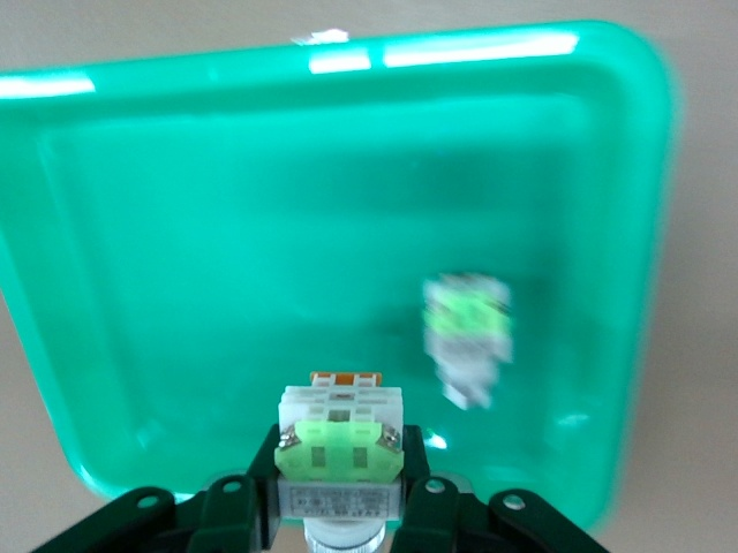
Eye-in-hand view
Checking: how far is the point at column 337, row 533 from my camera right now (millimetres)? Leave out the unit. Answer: 137
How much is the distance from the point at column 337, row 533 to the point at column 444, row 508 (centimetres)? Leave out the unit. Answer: 4.7
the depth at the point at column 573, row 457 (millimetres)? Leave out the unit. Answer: 250
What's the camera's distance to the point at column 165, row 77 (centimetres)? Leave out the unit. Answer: 20.1
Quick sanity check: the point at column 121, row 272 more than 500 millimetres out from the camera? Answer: no
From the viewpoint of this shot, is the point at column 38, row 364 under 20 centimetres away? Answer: no
